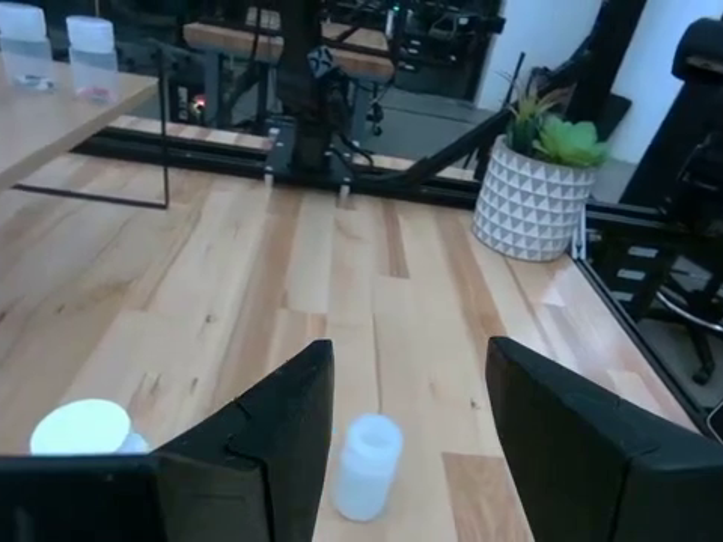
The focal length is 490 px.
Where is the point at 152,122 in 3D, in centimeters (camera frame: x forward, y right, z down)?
(80.7, -34.4, -24.5)

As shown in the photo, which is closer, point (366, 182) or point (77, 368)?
point (77, 368)

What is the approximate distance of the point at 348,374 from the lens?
1.295 ft

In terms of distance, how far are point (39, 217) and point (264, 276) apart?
0.249 meters

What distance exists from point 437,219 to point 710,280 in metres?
2.162

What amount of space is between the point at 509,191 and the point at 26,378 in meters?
0.522

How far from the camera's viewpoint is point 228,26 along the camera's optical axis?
6.245 ft

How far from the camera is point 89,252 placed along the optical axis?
0.476m

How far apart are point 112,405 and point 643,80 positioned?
4.418m

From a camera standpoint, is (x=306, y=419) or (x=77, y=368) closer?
(x=306, y=419)

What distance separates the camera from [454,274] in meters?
0.560

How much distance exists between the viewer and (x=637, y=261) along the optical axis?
0.792 metres

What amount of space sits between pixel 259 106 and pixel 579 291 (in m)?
2.489

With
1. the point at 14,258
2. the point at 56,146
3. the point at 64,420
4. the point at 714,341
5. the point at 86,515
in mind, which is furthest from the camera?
the point at 714,341

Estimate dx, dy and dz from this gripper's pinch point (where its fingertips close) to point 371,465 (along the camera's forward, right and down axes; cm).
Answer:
(15.3, -0.6, 8.5)

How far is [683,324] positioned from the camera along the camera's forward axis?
6.885ft

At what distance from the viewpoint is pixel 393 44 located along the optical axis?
86.24 inches

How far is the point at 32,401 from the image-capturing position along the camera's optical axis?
32.2cm

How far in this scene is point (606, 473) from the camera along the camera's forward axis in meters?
0.062

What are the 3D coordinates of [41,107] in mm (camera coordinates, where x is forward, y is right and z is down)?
(377, -247, -126)

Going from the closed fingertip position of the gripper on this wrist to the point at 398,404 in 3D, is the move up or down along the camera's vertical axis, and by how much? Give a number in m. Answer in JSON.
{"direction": "down", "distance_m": 0.083}

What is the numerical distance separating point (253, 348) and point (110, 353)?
0.107 meters

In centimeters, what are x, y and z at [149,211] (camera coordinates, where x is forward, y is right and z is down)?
(56.7, -24.5, -6.9)

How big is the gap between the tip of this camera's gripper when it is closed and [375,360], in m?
0.311

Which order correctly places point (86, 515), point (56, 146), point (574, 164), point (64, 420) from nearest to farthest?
point (86, 515)
point (64, 420)
point (56, 146)
point (574, 164)

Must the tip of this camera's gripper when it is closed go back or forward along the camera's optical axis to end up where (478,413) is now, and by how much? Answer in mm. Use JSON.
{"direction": "forward", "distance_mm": 271}

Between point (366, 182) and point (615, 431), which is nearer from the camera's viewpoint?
point (615, 431)
